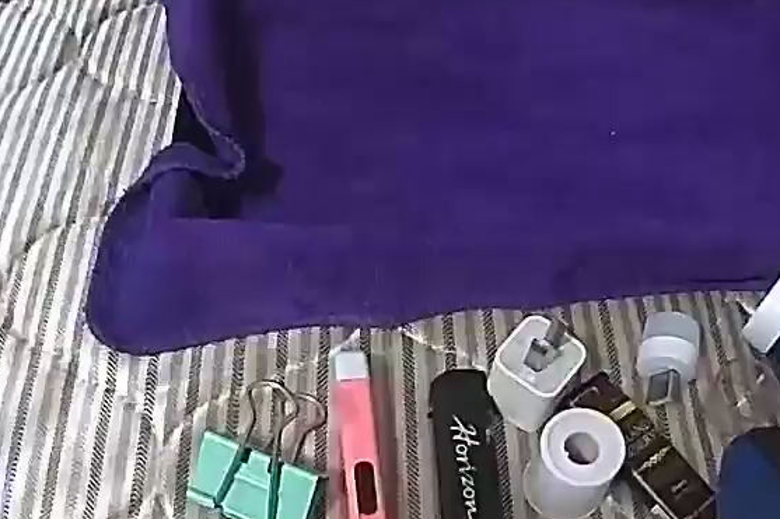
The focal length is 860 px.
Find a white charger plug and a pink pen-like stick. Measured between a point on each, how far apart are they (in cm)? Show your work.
White charger plug: pixel (537, 371), depth ≈ 28.3 cm
Pink pen-like stick: pixel (361, 469), depth ≈ 27.0 cm
Offset in the image plane ≈ 6.6 cm
Depth offset = 28.3 − 27.0 = 1.3 cm
Straight-line distance = √(offset in the image plane² + depth offset²) = √(6.6² + 1.3²) = 6.7 cm
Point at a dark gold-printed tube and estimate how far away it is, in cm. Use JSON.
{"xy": [663, 469], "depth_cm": 27.6}
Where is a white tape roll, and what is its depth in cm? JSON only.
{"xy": [579, 462], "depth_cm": 26.7}
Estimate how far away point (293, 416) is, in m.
0.30
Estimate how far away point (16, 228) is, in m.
0.35
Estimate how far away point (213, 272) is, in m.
0.31
